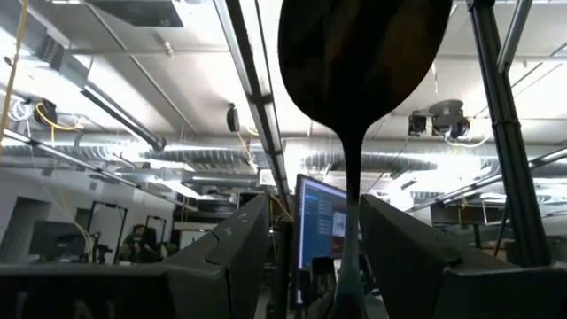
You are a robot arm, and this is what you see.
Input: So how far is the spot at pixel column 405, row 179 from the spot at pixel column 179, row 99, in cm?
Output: 370.3 centimetres
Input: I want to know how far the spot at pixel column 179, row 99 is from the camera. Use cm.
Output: 361.7 centimetres
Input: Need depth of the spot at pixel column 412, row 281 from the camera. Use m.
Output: 0.068 metres
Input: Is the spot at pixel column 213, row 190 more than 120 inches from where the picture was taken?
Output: yes
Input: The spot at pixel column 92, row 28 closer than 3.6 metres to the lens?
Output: yes
